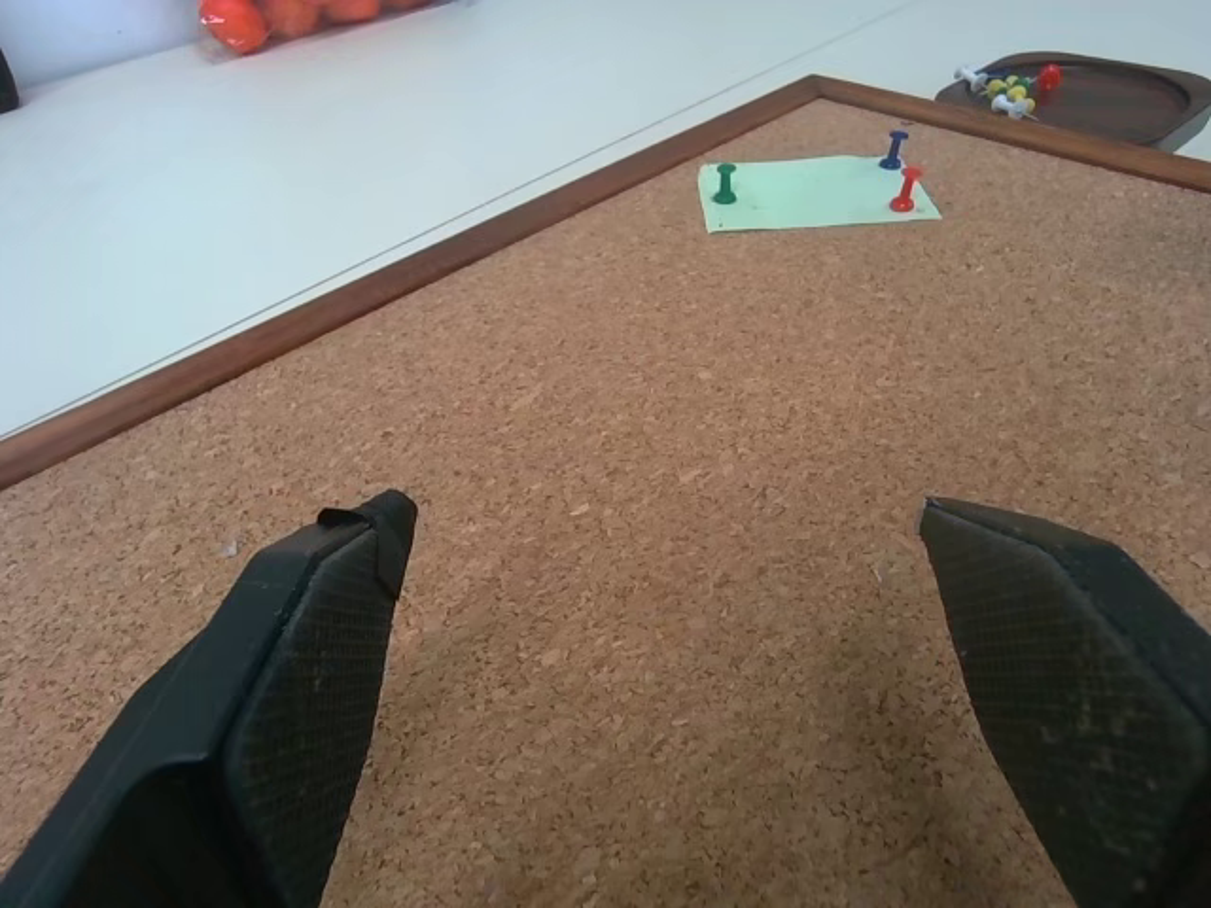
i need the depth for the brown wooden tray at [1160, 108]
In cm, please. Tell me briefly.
Depth: 28.9 cm.

